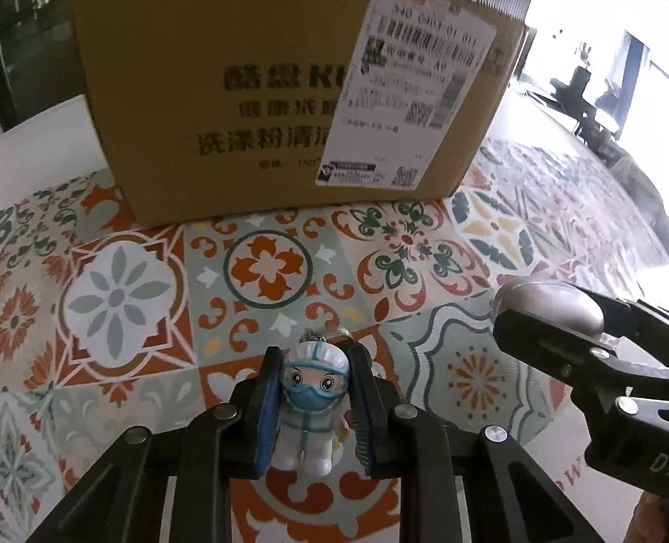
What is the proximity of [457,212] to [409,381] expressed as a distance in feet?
0.47

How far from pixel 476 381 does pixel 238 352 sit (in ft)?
0.42

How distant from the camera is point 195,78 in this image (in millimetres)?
100

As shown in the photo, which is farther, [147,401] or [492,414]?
[492,414]

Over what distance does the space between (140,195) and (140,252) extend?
0.04 meters

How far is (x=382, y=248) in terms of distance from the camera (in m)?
0.19

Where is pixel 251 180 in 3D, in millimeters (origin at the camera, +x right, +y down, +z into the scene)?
(-46, -52, 160)

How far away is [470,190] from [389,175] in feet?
0.35

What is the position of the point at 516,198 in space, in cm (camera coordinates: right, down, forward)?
(18.4, -7.4, 25.8)

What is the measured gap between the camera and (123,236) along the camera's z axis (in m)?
0.16

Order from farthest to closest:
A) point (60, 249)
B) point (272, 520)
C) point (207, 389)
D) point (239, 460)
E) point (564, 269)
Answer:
point (564, 269) → point (60, 249) → point (207, 389) → point (272, 520) → point (239, 460)

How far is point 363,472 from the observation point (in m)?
0.11

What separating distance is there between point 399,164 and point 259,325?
0.13m

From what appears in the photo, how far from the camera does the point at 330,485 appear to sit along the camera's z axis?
10.7 cm

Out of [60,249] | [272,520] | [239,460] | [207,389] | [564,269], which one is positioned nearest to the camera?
[239,460]

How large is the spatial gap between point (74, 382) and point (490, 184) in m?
0.36

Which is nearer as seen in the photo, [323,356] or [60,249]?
[323,356]

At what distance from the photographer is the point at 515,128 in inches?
15.56

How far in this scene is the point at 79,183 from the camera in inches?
7.27

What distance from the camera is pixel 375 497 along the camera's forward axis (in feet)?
0.35

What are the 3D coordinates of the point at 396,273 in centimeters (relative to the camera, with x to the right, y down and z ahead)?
(3.7, 0.1, 17.6)

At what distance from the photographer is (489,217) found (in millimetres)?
228
